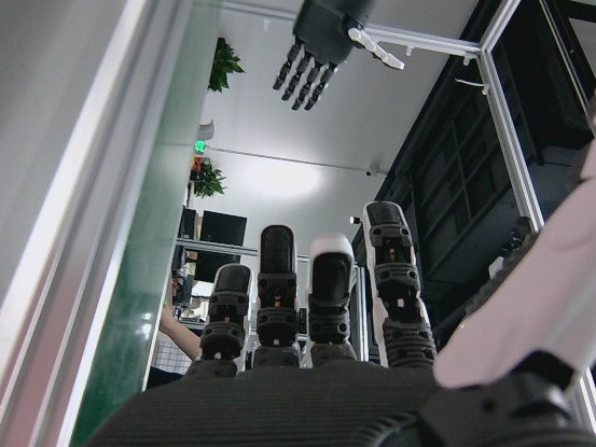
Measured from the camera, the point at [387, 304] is 18.5 cm away.
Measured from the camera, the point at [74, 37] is 86.6 cm away.
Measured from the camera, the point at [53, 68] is 79.1 cm away.
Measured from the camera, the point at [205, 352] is 19.0 cm away.
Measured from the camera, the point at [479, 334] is 7.9 cm away.
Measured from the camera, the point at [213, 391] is 8.5 cm away.
